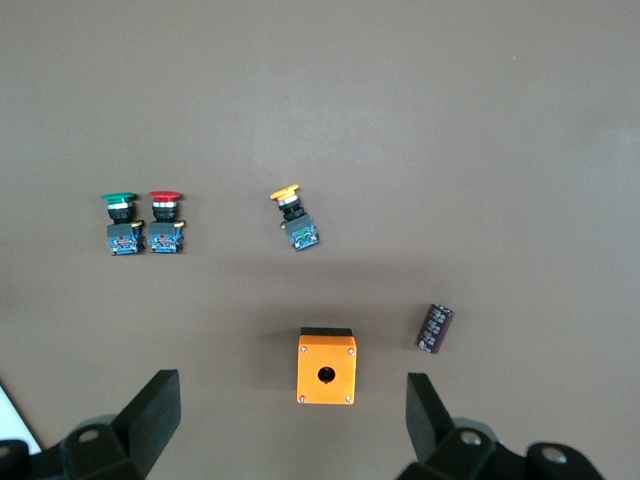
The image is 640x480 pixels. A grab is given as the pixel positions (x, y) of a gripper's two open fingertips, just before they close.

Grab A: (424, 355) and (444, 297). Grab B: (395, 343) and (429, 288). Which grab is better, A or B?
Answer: A

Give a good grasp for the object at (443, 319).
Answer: [[417, 354], [450, 298]]

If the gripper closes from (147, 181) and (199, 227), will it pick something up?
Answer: Yes

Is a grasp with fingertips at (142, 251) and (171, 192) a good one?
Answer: No

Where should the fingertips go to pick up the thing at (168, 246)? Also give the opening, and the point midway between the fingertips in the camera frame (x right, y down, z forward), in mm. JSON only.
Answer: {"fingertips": [[147, 220], [193, 222]], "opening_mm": 60, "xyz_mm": [-200, -26, 506]}

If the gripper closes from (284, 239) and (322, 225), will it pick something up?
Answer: Yes

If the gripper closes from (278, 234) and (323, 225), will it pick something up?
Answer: Yes

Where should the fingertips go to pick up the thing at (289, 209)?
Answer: [[275, 226], [316, 208]]

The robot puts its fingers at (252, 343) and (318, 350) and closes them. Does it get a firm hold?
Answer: No

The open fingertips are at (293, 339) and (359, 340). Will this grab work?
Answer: Yes

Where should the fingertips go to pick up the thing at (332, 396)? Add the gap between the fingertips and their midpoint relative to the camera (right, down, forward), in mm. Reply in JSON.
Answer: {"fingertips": [[291, 363], [360, 364]], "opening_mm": 90, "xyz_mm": [5, 161, 509]}

